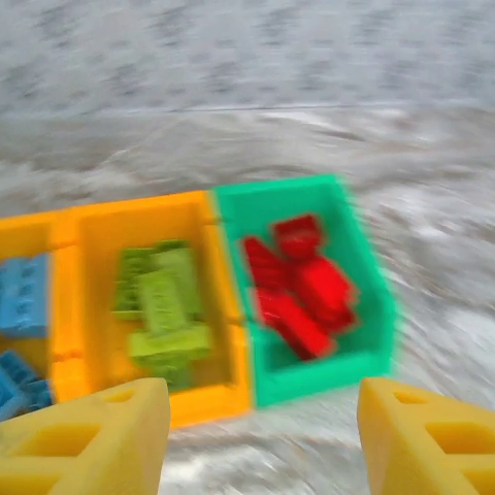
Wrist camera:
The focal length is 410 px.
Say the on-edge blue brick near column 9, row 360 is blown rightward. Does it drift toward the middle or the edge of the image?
The middle

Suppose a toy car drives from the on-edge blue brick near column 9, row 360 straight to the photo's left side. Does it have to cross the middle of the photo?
No

